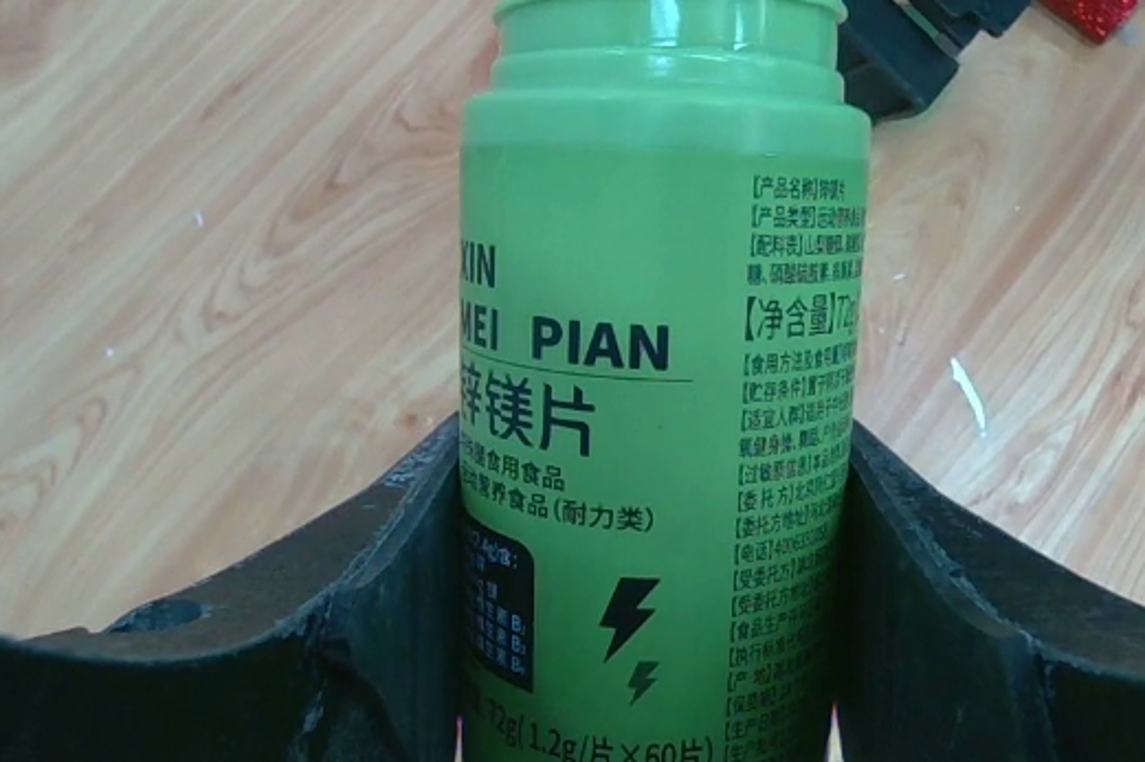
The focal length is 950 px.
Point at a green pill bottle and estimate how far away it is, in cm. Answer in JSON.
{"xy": [664, 137], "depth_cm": 9.3}
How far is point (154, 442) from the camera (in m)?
0.370
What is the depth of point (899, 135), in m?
0.412
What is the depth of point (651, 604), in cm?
10.0
